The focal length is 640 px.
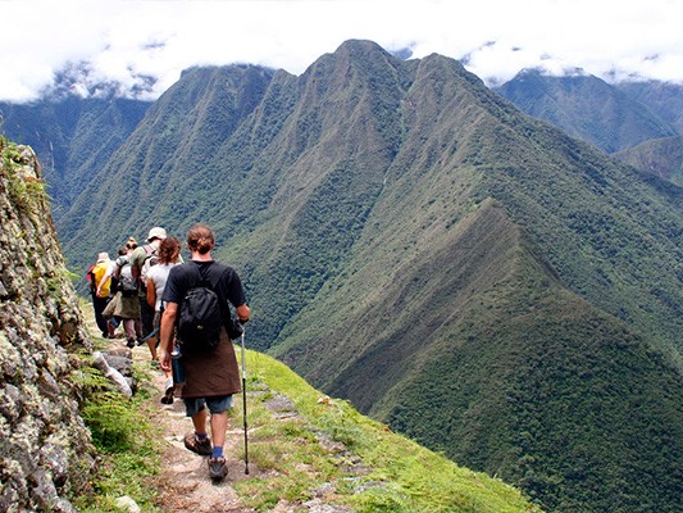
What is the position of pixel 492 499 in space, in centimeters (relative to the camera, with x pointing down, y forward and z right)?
(376, 1001, 233)

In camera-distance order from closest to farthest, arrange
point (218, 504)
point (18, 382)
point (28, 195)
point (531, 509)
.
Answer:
1. point (18, 382)
2. point (218, 504)
3. point (28, 195)
4. point (531, 509)

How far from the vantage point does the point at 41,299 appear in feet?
29.0

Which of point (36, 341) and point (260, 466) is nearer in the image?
point (36, 341)

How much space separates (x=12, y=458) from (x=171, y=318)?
2682 mm

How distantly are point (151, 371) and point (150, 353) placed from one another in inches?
72.8

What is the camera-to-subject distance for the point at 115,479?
8.17m

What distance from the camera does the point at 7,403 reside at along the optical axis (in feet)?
20.4

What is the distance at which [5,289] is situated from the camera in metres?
7.34

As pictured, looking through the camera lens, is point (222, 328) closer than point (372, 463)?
Yes

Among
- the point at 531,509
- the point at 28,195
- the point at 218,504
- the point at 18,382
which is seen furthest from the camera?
the point at 531,509

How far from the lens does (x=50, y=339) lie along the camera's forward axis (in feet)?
27.7

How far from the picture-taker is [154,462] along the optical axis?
907cm

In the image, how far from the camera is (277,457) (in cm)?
974

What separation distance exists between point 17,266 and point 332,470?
535 centimetres

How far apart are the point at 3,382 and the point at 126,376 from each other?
6.44 meters

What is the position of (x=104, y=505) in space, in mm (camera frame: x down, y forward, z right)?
(2863, 7206, -2726)

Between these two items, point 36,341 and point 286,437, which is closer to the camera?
point 36,341

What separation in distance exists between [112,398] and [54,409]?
2.45m

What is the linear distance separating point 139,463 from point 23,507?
10.2ft

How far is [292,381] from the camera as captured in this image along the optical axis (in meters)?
17.8

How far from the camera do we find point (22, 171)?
973 cm

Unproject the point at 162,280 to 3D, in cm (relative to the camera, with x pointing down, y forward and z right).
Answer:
(42, 1110, -316)
